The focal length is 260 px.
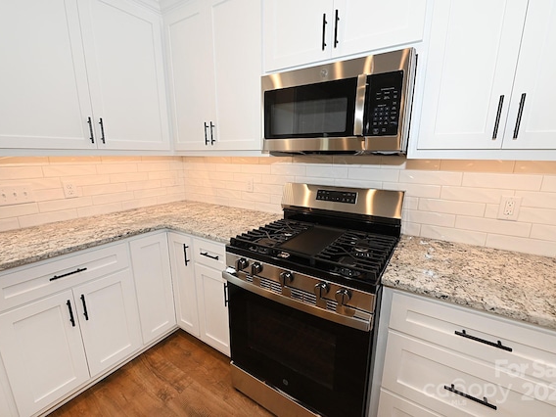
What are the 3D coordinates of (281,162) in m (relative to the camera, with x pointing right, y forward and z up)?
(0.03, 1.90, 0.34)

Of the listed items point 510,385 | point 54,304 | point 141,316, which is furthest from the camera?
point 141,316

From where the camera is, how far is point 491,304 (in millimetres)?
852

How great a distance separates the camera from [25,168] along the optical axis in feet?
5.35

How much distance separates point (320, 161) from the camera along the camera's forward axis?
1.74 metres

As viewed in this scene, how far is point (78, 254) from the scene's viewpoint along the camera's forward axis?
143 centimetres

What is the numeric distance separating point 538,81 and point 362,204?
2.85 feet

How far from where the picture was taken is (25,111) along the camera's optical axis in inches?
53.9

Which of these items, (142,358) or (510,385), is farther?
(142,358)

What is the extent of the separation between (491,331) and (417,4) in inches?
50.9

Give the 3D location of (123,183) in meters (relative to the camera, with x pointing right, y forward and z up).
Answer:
(-1.26, 2.11, 0.20)

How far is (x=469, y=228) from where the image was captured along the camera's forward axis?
53.1 inches

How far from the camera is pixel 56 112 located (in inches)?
57.8

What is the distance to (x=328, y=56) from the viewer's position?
1.25 m

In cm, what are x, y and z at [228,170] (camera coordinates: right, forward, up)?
(-42, 221, 32)

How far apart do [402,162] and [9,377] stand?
229 centimetres

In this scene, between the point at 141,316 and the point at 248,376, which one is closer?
the point at 248,376

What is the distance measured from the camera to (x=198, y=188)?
8.11ft

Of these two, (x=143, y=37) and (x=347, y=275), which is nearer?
(x=347, y=275)

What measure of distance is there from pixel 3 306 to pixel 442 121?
2.15 m

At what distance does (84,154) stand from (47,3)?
783 mm

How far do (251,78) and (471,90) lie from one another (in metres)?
1.12

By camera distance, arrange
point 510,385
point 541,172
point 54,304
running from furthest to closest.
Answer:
point 54,304
point 541,172
point 510,385
